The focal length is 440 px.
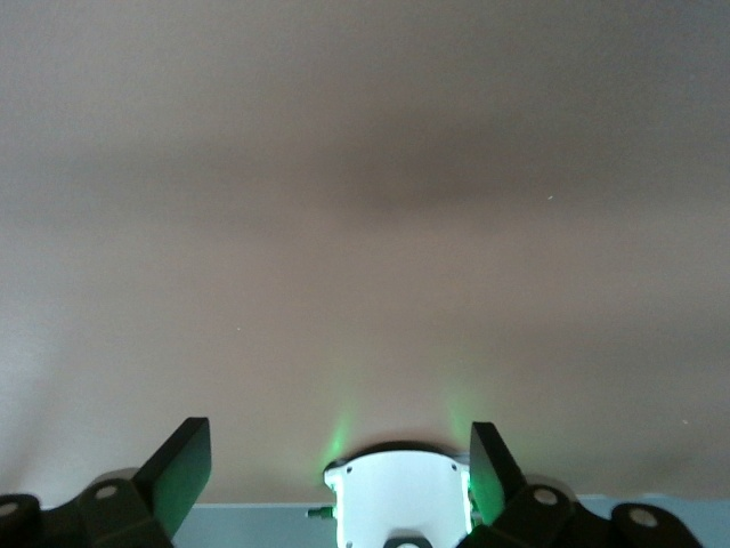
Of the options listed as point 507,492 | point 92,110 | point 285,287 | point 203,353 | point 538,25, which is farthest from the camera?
point 203,353

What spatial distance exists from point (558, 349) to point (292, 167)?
0.252m

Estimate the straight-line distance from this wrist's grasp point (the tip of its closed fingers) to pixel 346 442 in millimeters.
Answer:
325

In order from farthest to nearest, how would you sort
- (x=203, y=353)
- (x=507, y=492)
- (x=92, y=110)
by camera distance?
(x=203, y=353) > (x=92, y=110) > (x=507, y=492)

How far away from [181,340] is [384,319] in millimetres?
153

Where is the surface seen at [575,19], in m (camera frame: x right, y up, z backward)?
(0.083, 0.104, -0.175)

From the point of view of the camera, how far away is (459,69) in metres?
0.189

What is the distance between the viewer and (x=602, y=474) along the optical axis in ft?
1.831

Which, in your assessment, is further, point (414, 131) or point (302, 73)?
point (414, 131)

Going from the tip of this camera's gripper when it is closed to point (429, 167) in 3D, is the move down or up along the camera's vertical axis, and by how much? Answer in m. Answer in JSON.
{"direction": "up", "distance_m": 0.119}

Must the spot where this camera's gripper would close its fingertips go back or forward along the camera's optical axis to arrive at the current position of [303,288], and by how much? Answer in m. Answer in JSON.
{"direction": "forward", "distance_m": 0.126}

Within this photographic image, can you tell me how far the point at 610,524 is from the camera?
0.100 metres

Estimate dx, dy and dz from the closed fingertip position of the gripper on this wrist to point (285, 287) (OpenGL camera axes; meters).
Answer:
(-0.044, 0.057, -0.124)

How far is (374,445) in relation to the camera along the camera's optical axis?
47.8cm

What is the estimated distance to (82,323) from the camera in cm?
31.2

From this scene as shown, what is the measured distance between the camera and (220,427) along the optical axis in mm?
438

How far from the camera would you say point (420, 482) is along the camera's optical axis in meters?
0.487

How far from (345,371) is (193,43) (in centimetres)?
25.8

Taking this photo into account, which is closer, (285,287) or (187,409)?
(285,287)

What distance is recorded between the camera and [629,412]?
43.1 centimetres

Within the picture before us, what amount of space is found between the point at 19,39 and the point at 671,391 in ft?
1.685

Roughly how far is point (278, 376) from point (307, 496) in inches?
12.30

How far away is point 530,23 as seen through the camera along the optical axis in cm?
17.6

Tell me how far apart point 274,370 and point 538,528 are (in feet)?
0.965

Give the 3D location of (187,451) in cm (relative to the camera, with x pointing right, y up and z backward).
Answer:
(-5.4, -5.2, -13.1)

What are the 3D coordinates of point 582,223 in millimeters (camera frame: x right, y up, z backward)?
(123, 32, -253)

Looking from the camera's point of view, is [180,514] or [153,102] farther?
[153,102]
